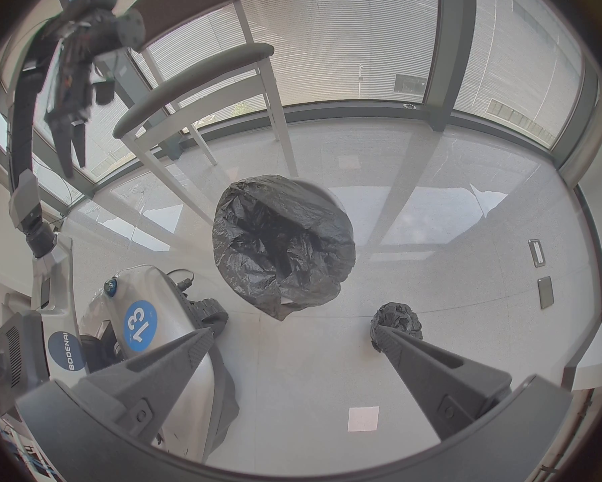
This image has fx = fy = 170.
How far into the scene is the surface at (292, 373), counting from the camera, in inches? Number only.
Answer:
13.9
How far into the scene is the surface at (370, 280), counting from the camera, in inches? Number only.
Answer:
16.9
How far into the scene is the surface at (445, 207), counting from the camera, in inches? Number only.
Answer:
18.8
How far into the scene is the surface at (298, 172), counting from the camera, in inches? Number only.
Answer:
24.9
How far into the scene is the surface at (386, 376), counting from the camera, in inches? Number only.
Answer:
12.6
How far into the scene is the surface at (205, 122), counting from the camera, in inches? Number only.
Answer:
32.2
